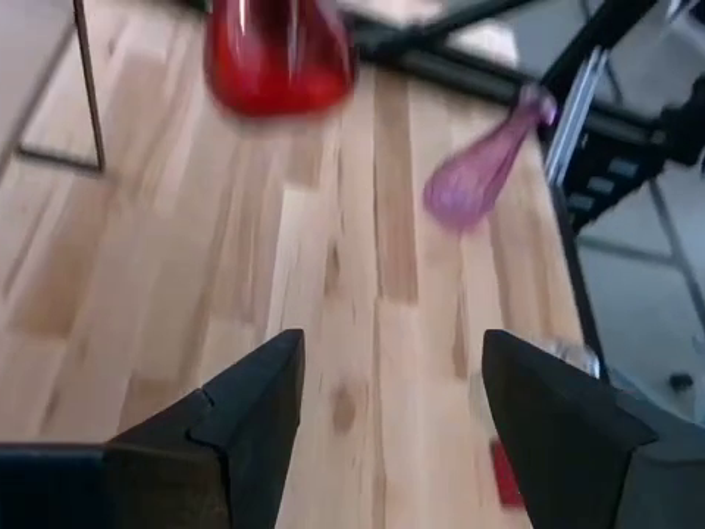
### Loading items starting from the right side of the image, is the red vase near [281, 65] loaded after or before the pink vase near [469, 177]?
after

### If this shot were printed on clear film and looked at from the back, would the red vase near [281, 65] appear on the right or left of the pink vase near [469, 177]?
right

